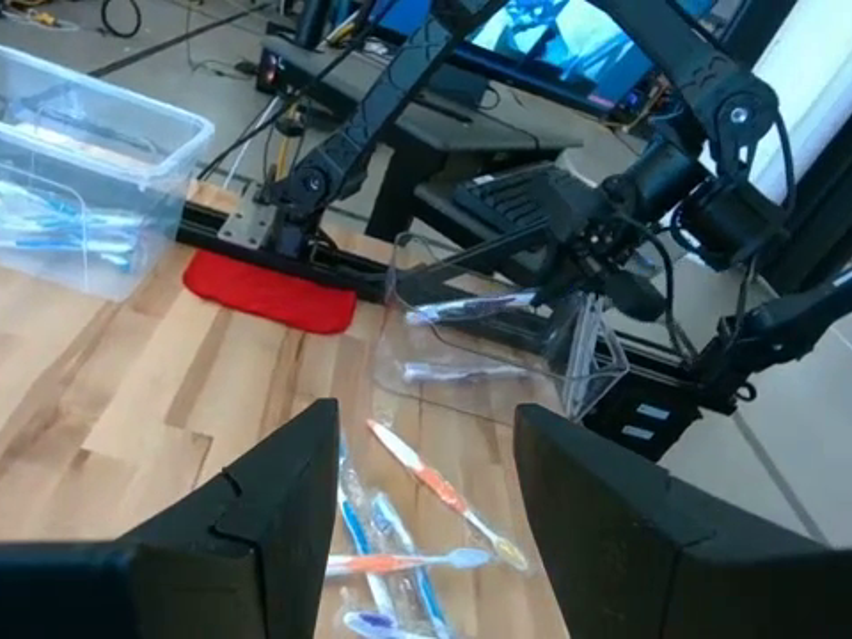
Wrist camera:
Forward gap along the gripper's pointing direction between gripper tips and the toothbrush at pixel (403, 453)? [cm] 35.0cm
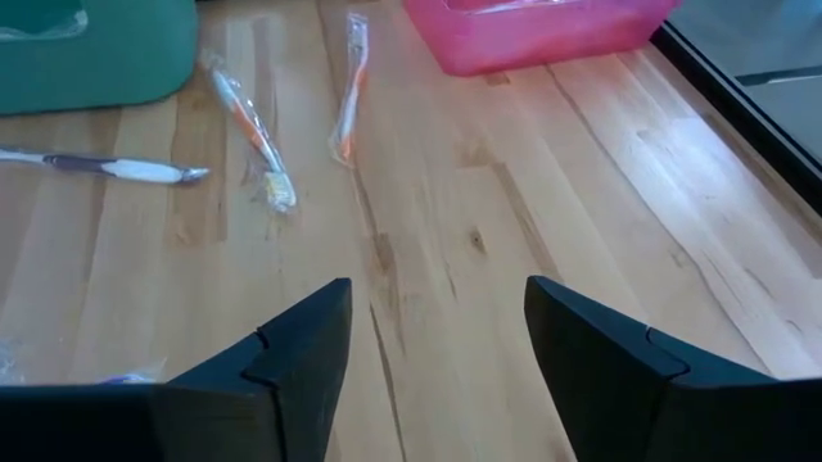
Forward gap along the gripper's pointing direction between gripper tips and the blue-bristled toothbrush at pixel (130, 168)? [cm] 21.3cm
